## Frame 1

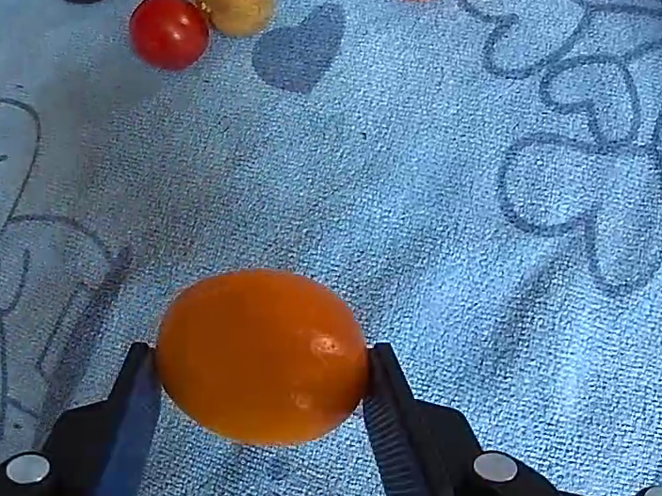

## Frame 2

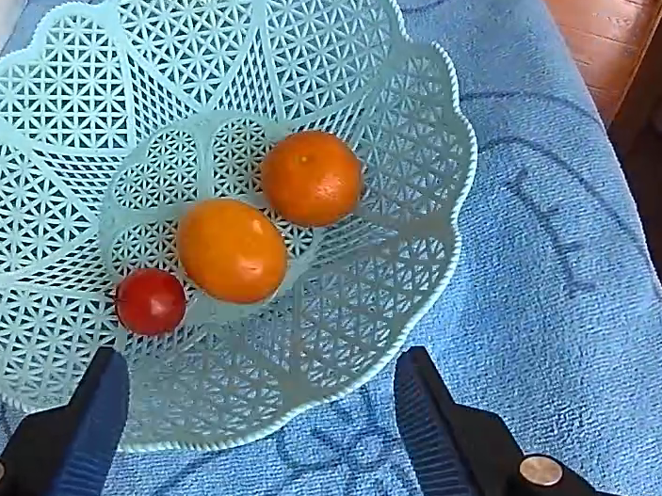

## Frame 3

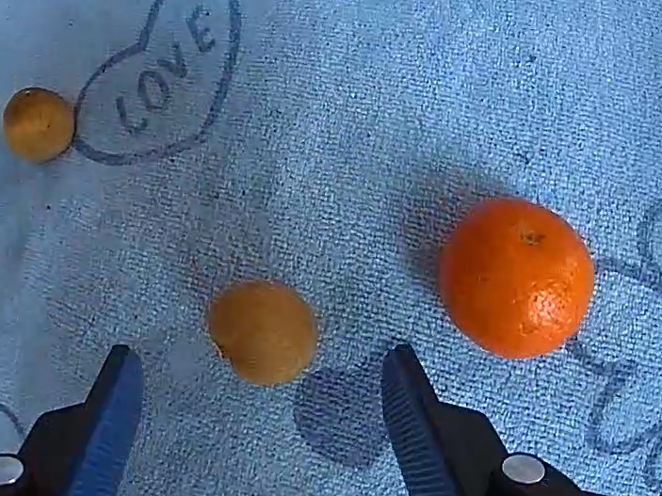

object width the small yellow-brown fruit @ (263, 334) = 2.5 cm
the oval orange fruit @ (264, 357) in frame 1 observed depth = 10.6 cm
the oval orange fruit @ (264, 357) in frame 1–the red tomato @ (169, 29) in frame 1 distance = 12.9 cm
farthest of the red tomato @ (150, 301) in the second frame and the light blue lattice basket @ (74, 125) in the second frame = The light blue lattice basket
